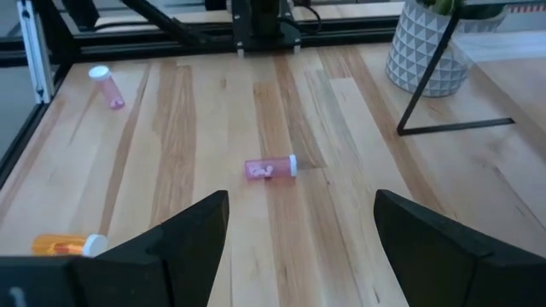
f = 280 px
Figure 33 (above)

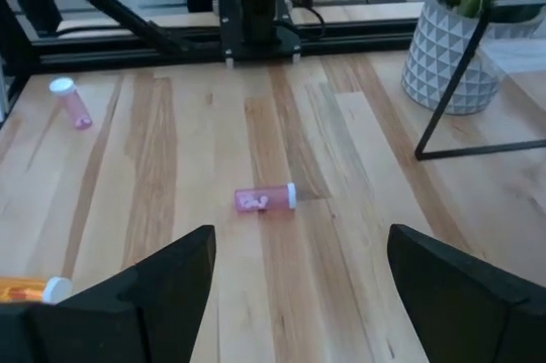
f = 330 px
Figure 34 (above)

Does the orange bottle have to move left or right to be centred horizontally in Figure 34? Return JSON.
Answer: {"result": "right"}
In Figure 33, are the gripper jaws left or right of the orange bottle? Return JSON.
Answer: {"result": "right"}
